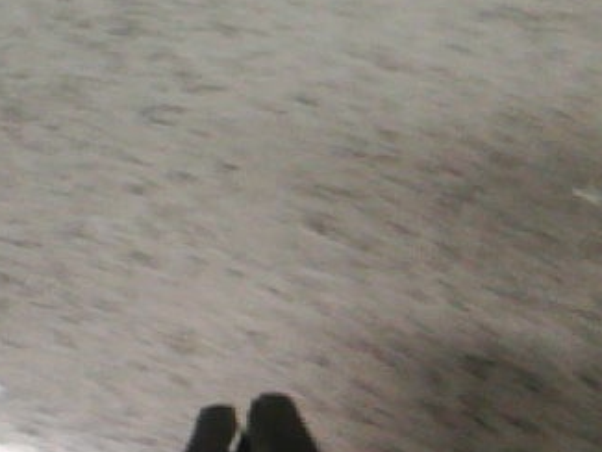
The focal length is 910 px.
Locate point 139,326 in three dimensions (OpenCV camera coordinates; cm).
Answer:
(-3.6, 2.2, 20.0)

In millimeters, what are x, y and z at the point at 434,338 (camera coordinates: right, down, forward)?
(28, 24, 195)

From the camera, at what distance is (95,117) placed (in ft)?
0.691

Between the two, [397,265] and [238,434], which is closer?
[238,434]

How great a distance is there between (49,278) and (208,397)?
46 millimetres

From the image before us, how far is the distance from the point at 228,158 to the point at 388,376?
6.0 centimetres

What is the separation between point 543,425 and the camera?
19.0 cm

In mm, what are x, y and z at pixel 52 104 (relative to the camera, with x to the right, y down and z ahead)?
(-59, -29, 212)

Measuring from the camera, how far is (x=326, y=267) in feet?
0.655

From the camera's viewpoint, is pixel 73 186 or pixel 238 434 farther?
pixel 73 186

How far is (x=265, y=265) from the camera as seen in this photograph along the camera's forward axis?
7.90 inches

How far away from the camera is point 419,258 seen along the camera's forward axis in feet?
0.651

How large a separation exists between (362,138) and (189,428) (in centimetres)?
7.4

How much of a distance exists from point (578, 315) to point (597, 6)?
6.8cm

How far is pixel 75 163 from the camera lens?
0.209 m

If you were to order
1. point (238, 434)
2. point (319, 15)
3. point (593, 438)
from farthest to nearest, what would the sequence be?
1. point (319, 15)
2. point (593, 438)
3. point (238, 434)

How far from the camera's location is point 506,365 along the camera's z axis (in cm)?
19.3

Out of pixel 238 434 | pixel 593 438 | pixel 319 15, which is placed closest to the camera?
pixel 238 434

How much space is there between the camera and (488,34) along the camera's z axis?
207mm

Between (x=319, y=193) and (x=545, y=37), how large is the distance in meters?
0.060

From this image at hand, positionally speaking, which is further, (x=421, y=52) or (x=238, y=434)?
(x=421, y=52)

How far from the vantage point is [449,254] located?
0.198 meters

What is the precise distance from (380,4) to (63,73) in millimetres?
76
